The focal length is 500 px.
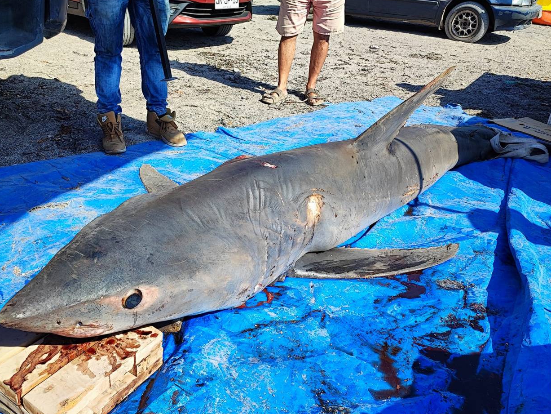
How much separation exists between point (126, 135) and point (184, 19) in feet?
12.2

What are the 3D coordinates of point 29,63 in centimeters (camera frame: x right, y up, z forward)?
(-333, 194, 674)

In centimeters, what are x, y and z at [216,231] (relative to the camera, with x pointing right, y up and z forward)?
(-29, -12, 247)

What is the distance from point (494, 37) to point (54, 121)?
1028 cm

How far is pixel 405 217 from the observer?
389 centimetres

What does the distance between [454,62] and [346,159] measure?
6.99m

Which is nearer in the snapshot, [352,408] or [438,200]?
[352,408]

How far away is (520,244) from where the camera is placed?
3461 mm

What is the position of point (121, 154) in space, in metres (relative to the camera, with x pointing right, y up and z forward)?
(-1.36, 0.46, 4.42)

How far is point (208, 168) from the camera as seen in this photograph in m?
4.29

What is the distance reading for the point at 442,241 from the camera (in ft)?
11.9

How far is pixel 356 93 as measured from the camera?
7.02m

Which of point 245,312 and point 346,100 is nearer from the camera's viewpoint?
point 245,312

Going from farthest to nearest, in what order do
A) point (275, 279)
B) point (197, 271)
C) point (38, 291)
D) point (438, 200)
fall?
point (438, 200) → point (275, 279) → point (197, 271) → point (38, 291)

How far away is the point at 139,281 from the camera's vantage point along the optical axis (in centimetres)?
207

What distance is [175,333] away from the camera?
2537 mm

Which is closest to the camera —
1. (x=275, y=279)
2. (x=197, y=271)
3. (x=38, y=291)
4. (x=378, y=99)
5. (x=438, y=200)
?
(x=38, y=291)

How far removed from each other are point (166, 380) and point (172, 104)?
4260 mm

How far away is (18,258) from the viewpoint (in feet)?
9.55

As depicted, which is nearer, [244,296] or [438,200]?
[244,296]

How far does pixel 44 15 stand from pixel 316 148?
114 inches

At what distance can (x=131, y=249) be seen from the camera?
6.95 feet

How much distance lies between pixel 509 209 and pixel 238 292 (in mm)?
2492
